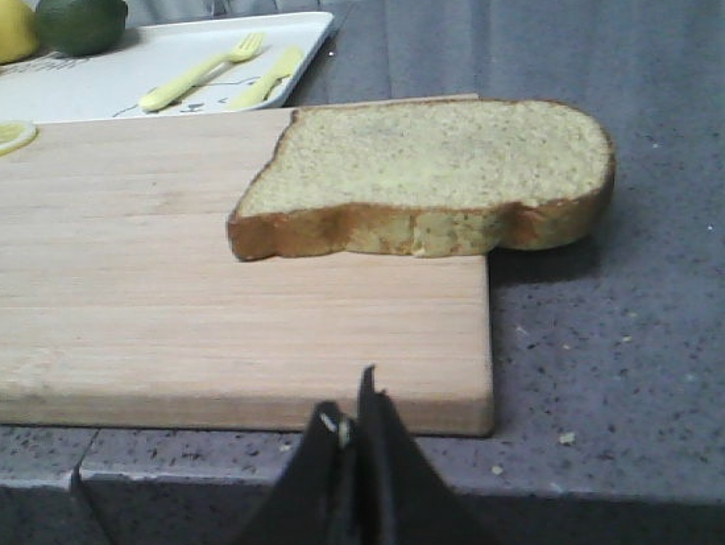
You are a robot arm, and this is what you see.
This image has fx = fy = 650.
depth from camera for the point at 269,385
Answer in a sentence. Measured from the camera, the point at 269,385 is 7.4 inches away.
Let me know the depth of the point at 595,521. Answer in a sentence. Along the camera's viewing axis, the point at 595,521 is 6.7 inches out.
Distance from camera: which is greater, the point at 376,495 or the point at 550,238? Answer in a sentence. Of the point at 376,495 and the point at 550,238, the more distant from the viewpoint is the point at 550,238.
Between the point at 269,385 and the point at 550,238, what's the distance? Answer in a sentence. Going straight from the point at 269,385 to the point at 550,238 covers 4.4 inches.
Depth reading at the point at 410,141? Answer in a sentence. The camera is separated from the point at 410,141 by 11.1 inches.
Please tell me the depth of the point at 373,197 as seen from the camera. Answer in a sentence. Seen from the camera, the point at 373,197 lies at a depth of 9.6 inches.
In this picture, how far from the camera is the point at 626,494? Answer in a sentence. The estimated depth of the point at 626,494 from the camera is 6.5 inches.
